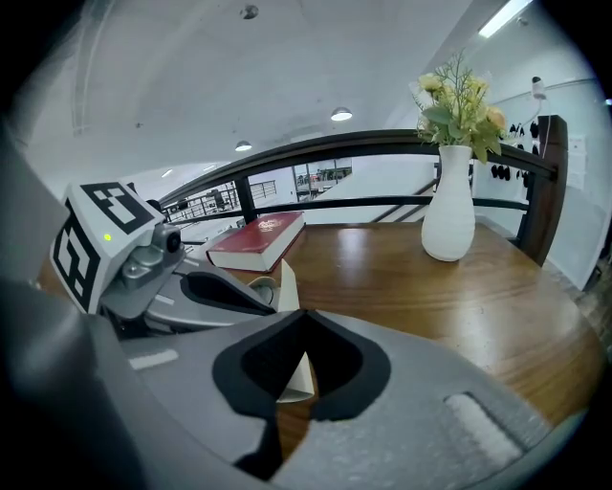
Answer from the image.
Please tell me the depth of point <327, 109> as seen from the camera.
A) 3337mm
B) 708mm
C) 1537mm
A
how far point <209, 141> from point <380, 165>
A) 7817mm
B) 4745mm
B
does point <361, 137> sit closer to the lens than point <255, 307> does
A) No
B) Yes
A
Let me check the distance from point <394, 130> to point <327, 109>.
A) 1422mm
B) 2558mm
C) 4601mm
C
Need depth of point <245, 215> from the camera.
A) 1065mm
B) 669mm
B
